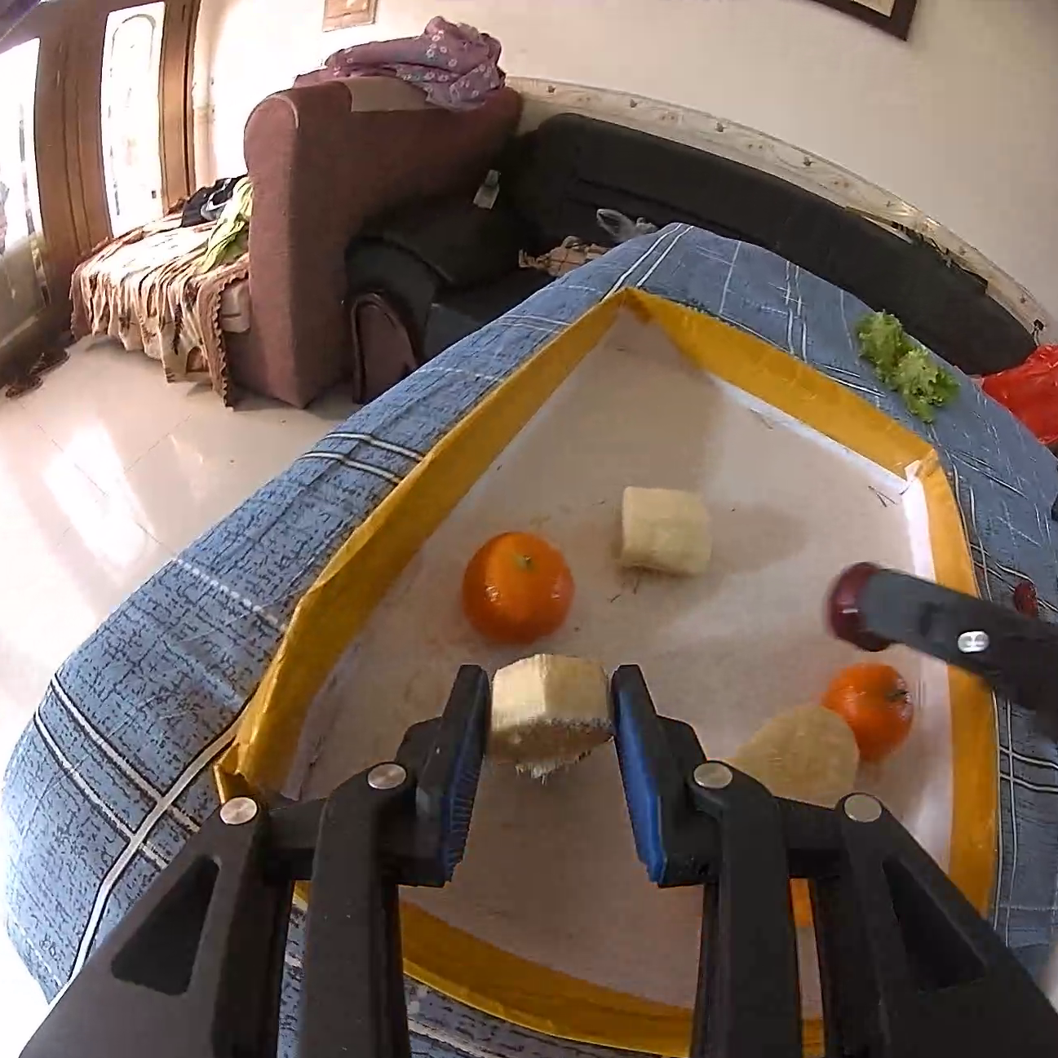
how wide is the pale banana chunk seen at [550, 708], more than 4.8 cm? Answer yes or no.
No.

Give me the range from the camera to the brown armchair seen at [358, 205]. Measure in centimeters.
97 cm.

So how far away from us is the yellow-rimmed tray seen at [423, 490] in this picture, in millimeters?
156 mm.

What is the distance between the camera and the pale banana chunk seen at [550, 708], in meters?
0.10 m.

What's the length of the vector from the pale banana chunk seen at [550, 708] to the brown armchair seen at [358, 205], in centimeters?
133 cm.

